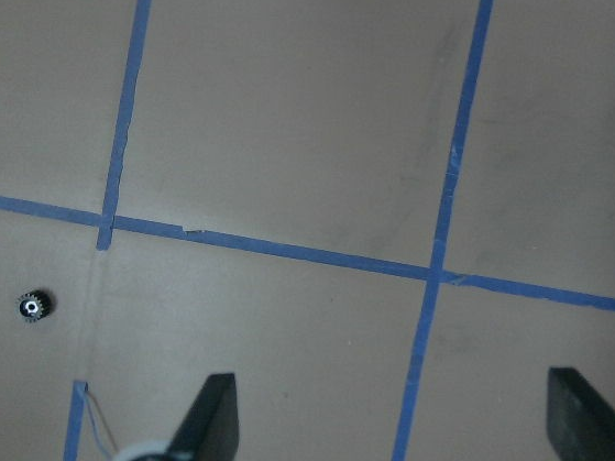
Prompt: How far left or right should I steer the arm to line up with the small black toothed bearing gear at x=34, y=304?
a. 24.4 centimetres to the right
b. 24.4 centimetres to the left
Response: b.

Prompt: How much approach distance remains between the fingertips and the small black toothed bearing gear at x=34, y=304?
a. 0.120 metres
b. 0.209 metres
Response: b.

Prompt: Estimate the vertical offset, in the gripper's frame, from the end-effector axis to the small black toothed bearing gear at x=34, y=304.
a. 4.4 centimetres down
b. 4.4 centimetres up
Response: a.

